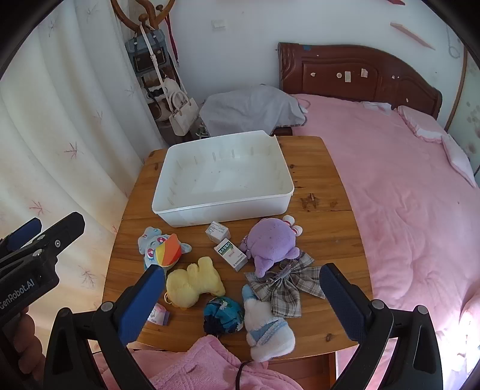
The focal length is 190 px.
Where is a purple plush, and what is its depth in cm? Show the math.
Position in the image: (273, 243)
Endpoints: (260, 220), (282, 260)
Size in the image = √((282 − 260)² + (260 − 220)²) = 46 px
True size ≈ 8.7 cm
Depth = focal length × true size ÷ size in the image = 190 × 8.7 ÷ 46 = 35.9 cm
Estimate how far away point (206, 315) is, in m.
0.30
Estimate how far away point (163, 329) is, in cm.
31.5
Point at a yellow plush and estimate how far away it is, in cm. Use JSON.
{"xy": [192, 282], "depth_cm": 32.3}
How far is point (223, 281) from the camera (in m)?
0.36
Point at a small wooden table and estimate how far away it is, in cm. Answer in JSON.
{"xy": [330, 228], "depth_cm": 39.6}
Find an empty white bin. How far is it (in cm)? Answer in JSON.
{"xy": [222, 177], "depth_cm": 51.3}
